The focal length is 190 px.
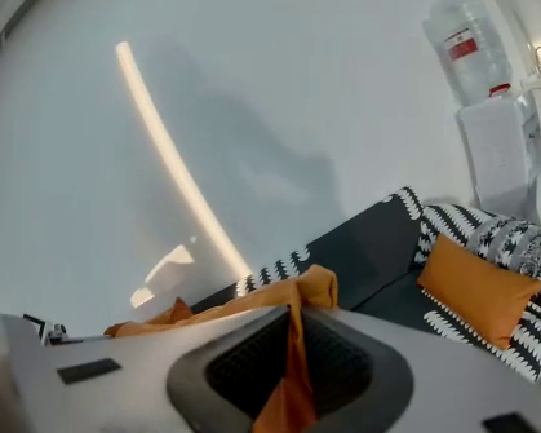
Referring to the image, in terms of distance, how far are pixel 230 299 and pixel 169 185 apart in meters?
0.477

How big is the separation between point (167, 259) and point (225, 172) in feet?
1.397

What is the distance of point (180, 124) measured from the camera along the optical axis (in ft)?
2.078

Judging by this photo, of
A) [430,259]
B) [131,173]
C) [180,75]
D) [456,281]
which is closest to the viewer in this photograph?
[456,281]

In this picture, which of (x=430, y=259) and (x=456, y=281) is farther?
(x=430, y=259)

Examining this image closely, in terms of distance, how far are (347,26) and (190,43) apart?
1.973ft

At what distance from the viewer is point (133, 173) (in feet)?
2.221

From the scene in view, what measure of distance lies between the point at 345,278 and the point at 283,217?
319 mm

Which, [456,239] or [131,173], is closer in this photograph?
[456,239]

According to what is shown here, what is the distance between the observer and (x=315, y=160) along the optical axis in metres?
0.661

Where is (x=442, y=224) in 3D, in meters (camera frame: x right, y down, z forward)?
(0.581, 0.035, 0.518)

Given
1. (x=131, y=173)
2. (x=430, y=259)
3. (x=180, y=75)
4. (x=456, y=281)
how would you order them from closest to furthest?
(x=456, y=281)
(x=430, y=259)
(x=180, y=75)
(x=131, y=173)

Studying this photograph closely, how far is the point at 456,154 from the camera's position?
0.637 metres

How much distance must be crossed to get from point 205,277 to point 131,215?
0.388 meters

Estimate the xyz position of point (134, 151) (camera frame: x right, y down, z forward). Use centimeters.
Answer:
(-51.7, -23.3, 65.6)

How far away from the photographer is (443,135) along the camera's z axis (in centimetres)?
62.0

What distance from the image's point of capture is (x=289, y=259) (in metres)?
0.718

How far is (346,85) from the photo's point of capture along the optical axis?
59.1 cm

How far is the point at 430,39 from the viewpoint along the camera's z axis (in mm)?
509

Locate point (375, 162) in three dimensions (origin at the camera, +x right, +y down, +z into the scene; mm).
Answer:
(395, -206, 659)

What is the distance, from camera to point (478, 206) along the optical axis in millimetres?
680

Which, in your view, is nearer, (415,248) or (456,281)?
(456,281)

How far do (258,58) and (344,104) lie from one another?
34.7 cm
